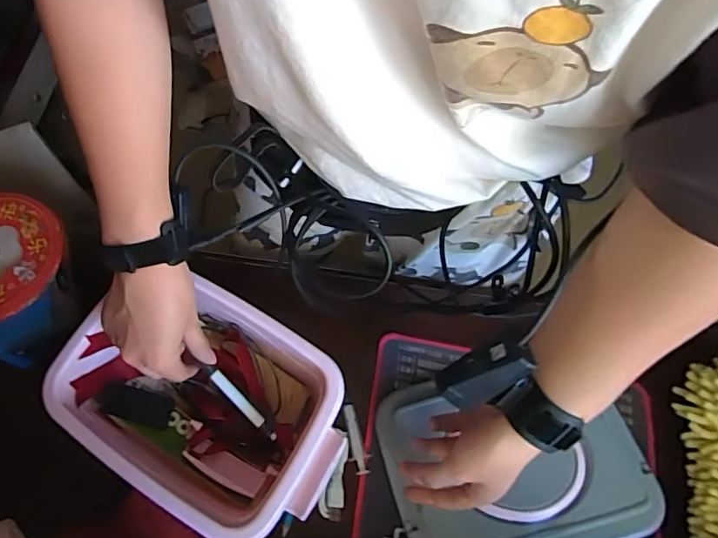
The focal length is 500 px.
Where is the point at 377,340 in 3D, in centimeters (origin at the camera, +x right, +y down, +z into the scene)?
(1.7, 8.4, 60.7)

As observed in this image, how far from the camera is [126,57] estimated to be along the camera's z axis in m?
0.329

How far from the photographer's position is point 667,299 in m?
0.344

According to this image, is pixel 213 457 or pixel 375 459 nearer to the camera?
pixel 213 457

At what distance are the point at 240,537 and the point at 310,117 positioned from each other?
1.090ft

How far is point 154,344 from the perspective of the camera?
38.4 centimetres

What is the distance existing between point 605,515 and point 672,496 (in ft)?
0.266

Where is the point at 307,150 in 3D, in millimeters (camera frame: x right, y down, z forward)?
(-46, -100, 412)

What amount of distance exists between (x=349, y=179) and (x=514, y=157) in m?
0.122

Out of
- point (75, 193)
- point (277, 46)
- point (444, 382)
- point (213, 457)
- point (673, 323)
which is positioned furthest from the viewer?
point (75, 193)

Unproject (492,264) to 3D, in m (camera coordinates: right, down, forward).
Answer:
(0.147, -0.007, 0.611)

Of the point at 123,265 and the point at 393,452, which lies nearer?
the point at 123,265

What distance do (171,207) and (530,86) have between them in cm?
26.3

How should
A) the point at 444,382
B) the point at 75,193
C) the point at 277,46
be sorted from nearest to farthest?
the point at 277,46, the point at 444,382, the point at 75,193

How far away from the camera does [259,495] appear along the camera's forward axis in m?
0.482

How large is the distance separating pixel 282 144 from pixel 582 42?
0.269 m

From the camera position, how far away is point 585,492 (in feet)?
1.748

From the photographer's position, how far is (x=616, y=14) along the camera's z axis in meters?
0.201

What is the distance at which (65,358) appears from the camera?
432 mm

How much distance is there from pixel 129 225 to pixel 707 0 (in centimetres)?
33.9

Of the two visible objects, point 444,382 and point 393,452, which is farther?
point 393,452

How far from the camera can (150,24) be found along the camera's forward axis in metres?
0.339

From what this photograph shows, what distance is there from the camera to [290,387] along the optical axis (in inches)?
21.64
